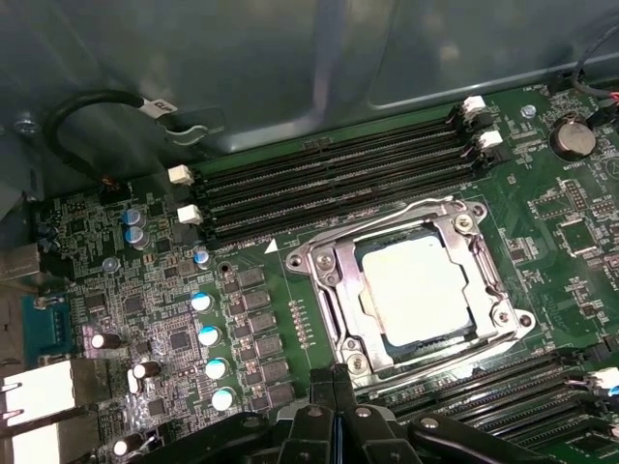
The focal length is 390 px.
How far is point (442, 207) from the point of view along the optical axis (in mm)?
187

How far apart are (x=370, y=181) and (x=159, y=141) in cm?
10.1

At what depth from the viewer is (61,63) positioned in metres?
0.12

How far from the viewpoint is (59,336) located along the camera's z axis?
0.16m

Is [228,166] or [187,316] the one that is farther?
[228,166]

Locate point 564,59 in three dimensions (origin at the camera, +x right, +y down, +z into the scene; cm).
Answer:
(13.9, -9.5, 20.5)

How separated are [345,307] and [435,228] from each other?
0.06 m

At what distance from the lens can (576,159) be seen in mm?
201

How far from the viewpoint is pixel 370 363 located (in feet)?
0.53

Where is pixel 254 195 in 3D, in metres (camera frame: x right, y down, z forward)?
(-0.026, -0.020, 0.187)

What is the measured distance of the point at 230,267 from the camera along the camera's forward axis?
178 mm

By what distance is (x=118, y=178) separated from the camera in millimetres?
187

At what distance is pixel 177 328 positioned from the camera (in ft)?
0.55

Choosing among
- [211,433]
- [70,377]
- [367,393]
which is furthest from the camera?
[367,393]

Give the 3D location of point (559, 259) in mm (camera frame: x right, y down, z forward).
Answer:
(123, 12, 186)

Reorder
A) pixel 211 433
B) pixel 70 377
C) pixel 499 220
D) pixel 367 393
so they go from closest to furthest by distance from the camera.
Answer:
pixel 211 433
pixel 70 377
pixel 367 393
pixel 499 220

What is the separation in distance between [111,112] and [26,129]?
0.096 feet

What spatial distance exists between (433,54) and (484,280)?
4.12 inches

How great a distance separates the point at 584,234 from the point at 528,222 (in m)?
0.03

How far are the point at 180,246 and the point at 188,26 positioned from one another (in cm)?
9.4

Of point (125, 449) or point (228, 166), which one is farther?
point (228, 166)

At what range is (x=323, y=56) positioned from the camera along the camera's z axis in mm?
154
